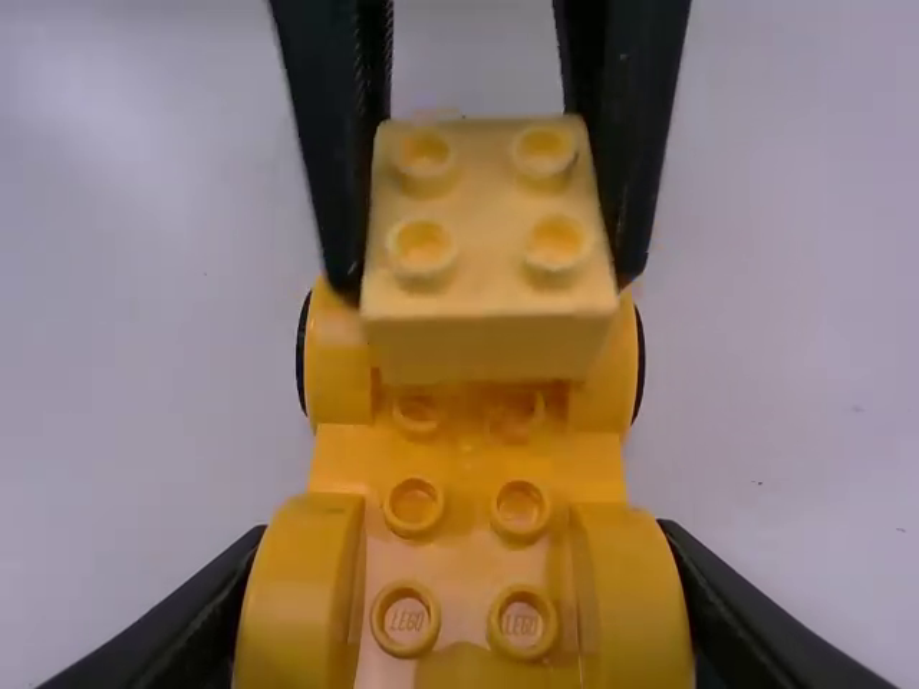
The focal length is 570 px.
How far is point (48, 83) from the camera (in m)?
0.185
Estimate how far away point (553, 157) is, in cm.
8.3
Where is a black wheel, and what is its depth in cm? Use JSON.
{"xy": [639, 388], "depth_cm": 10.8}
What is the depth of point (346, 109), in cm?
6.9
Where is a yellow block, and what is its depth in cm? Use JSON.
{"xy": [490, 283], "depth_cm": 7.5}
